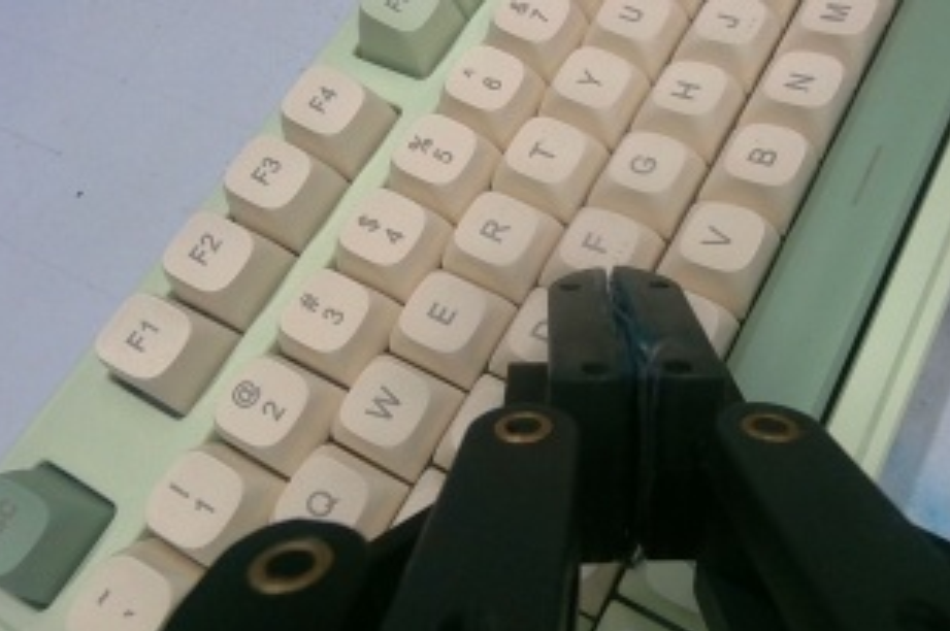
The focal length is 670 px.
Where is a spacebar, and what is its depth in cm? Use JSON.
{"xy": [787, 357], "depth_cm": 10.9}
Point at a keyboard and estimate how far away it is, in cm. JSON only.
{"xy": [747, 146], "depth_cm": 12.3}
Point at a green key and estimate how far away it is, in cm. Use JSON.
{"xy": [23, 530], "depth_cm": 10.9}
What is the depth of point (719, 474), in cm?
7.7
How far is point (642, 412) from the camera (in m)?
0.09
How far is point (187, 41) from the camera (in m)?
0.21
